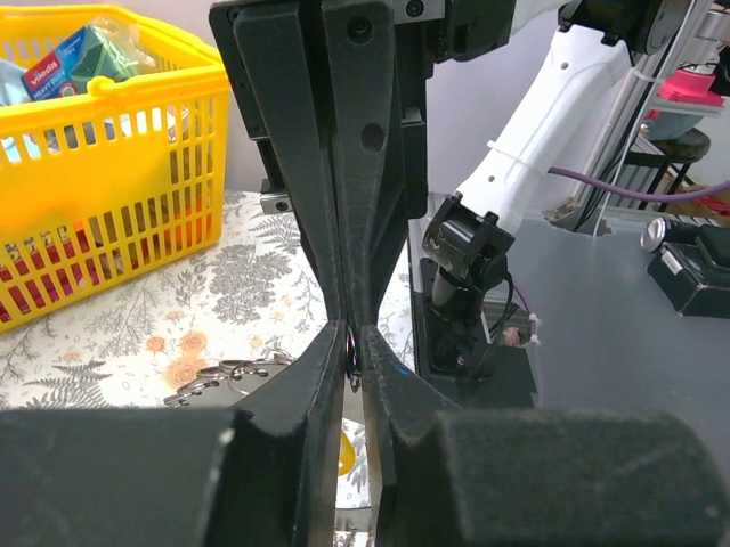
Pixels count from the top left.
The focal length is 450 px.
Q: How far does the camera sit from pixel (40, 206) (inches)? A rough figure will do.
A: Roughly 16 inches.
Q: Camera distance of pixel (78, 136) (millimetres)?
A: Close to 395 millimetres.
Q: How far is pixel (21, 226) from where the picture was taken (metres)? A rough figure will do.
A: That's 0.41 metres.
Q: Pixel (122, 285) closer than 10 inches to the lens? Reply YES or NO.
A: NO
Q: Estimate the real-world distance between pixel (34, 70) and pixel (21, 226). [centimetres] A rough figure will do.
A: Looks like 25 centimetres.
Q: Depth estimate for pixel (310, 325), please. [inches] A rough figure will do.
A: The depth is 20 inches.
